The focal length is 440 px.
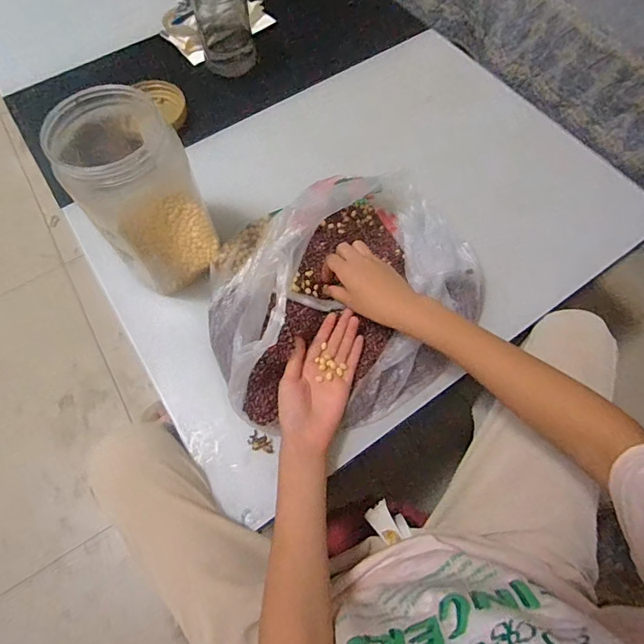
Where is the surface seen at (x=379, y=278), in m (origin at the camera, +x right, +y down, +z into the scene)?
(0.061, -0.047, 0.472)

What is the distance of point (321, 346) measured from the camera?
497mm

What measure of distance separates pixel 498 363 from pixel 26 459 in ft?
2.91

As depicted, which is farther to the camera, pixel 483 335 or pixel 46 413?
pixel 46 413

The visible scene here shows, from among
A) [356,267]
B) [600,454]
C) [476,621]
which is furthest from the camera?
[356,267]

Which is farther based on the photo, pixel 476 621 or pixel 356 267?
pixel 356 267

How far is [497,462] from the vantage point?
1.678ft

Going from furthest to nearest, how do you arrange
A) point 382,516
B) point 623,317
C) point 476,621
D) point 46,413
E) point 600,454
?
point 623,317 → point 46,413 → point 382,516 → point 600,454 → point 476,621

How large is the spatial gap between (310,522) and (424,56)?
717mm

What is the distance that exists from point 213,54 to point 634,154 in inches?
33.16

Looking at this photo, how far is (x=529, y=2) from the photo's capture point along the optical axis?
0.87m

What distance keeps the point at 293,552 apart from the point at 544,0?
1.07 meters

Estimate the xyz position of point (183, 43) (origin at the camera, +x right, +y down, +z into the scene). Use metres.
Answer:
(-0.235, -0.473, 0.718)

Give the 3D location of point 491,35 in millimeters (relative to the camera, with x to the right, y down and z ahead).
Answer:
(389, -659, 978)

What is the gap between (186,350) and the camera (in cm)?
54.2

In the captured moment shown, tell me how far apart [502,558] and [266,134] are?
2.134ft

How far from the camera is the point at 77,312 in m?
1.02

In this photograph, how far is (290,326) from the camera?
0.51m

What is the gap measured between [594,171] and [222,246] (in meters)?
0.58

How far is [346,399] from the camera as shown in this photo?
1.585 ft

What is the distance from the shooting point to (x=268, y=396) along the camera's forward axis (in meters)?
0.50

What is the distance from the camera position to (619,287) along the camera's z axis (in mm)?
1082

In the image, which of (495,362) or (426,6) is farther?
(426,6)
